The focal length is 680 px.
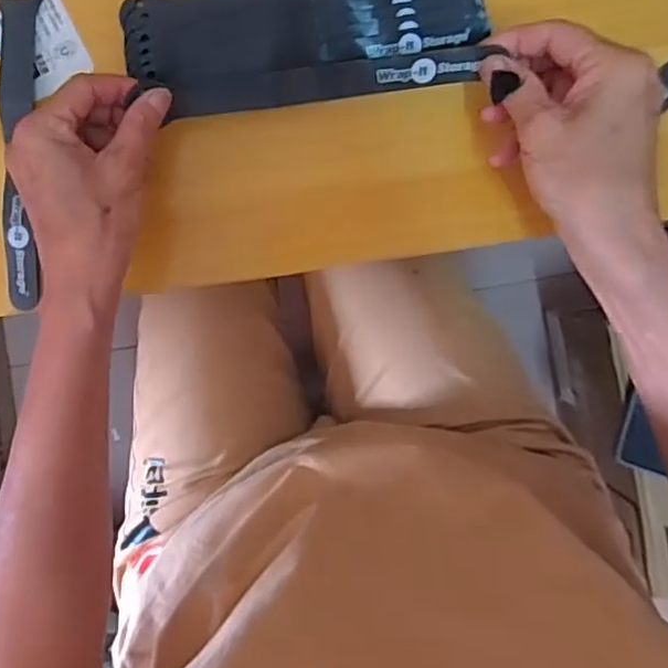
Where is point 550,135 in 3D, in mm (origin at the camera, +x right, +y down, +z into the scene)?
(96, -91, 318)

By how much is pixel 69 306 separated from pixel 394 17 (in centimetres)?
23.6

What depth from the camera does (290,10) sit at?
1.207ft

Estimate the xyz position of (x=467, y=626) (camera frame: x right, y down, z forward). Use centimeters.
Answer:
(4.4, 9.9, 27.1)

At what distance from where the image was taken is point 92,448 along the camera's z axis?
1.073 feet

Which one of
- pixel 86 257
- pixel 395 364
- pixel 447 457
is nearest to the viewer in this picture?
pixel 86 257

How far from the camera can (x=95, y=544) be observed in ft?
1.105

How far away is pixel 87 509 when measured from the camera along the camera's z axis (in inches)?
12.98

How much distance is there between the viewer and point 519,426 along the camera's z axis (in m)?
0.495

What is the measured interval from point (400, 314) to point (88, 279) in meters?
0.232

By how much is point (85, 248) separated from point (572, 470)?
347 millimetres

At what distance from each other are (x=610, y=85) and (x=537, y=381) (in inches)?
24.89

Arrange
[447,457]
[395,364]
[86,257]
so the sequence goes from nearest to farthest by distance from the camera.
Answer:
1. [86,257]
2. [447,457]
3. [395,364]

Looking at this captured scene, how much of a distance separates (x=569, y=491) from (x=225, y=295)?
0.808 feet

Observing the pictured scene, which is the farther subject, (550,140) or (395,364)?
(395,364)

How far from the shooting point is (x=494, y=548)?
31.3cm

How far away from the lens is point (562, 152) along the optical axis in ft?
1.038

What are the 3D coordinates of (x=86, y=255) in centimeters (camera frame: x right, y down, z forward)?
(-11.3, -3.5, 29.8)

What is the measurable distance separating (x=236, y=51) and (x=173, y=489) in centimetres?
29.3

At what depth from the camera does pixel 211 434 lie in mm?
479

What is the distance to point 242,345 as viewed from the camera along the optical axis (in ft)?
1.578

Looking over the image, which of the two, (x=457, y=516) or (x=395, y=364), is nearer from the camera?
(x=457, y=516)

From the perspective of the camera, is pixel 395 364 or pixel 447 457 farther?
pixel 395 364
